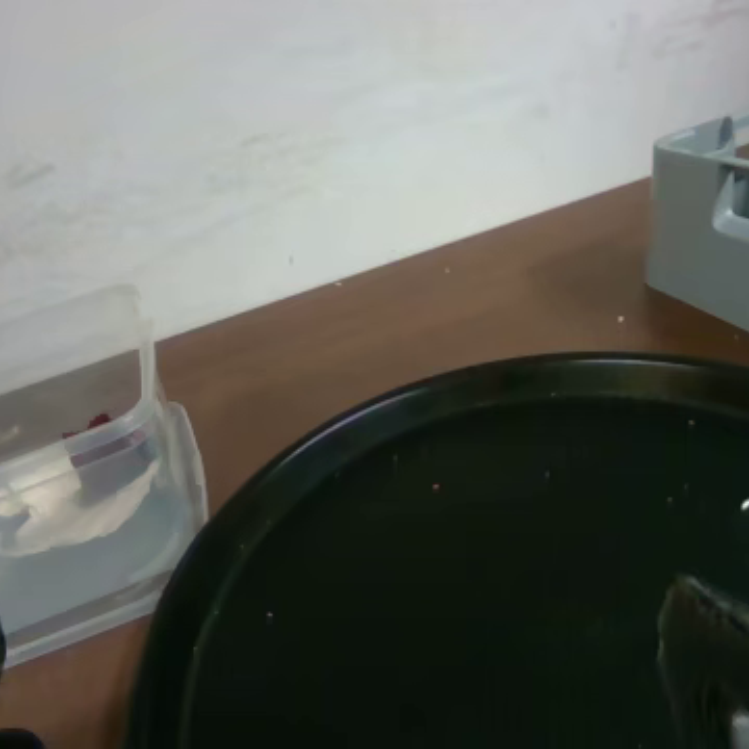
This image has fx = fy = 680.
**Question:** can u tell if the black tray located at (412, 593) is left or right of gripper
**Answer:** right

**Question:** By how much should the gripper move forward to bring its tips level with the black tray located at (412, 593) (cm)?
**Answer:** 16.3 cm

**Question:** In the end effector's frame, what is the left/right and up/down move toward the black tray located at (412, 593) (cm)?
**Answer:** right 3.6 cm; down 15.3 cm

